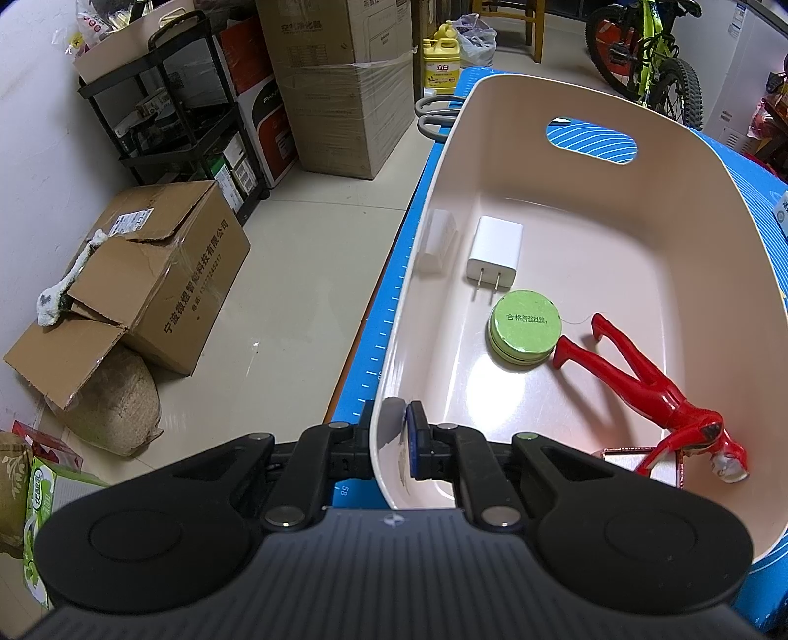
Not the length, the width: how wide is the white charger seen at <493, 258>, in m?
0.035 m
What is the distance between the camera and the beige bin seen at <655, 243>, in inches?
10.5 in
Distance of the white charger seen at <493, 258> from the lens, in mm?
249 mm
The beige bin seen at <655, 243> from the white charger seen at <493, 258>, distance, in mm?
168 mm
